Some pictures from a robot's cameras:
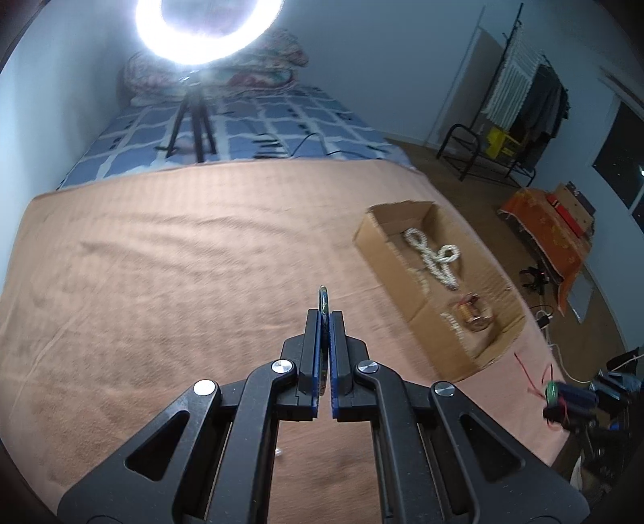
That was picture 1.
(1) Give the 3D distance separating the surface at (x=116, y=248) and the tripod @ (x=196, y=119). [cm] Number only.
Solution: 27.4
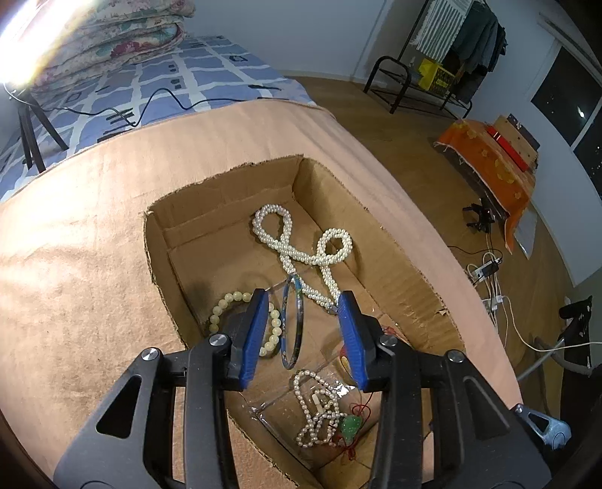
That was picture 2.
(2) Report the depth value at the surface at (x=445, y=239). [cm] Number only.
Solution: 81.3
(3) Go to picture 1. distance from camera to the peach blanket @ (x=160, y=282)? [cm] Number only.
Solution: 25.1
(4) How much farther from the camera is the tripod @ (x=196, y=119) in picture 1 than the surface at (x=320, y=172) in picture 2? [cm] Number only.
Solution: 15.1
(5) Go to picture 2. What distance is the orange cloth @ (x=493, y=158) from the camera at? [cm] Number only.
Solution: 96.6
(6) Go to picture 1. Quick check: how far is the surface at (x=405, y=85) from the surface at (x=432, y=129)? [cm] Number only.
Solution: 54.9
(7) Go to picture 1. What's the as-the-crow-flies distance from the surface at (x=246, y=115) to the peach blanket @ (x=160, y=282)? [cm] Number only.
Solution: 65.0
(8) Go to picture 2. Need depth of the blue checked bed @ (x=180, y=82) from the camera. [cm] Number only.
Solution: 42.7
